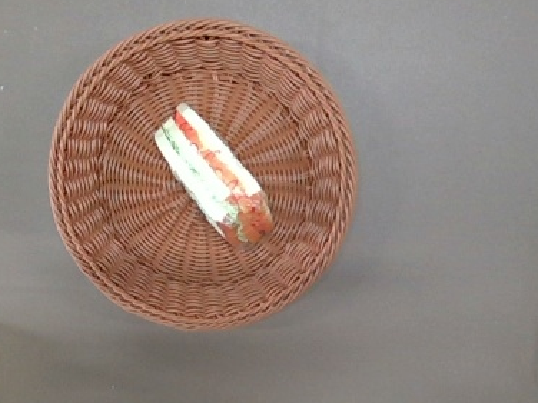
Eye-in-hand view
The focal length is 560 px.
Say which is more distant from the camera: the sandwich located at 213,175 or the round reddish-brown wicker basket located at 105,240. -> the round reddish-brown wicker basket
For a two-finger grasp, how wide is the round reddish-brown wicker basket located at 105,240? -> roughly 29.3 cm
